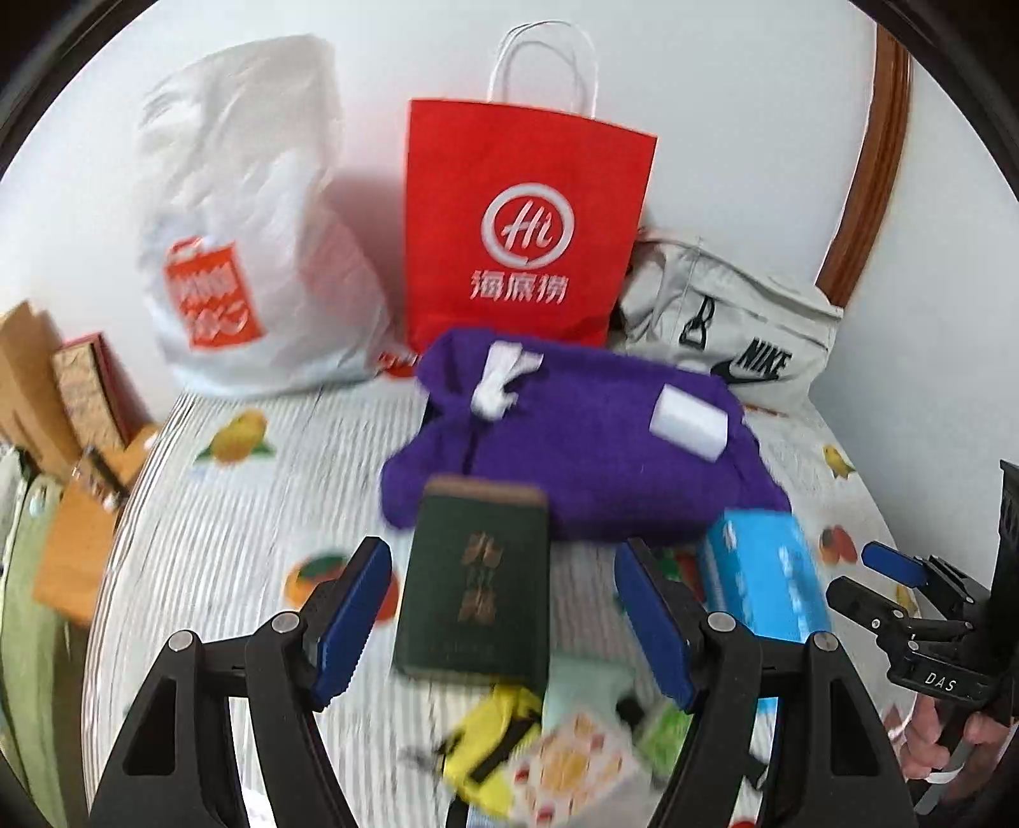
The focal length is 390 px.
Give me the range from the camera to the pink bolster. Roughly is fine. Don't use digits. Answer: Not in the image.
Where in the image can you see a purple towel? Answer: [574, 459]
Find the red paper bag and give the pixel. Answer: [523, 223]
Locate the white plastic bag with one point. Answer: [249, 223]
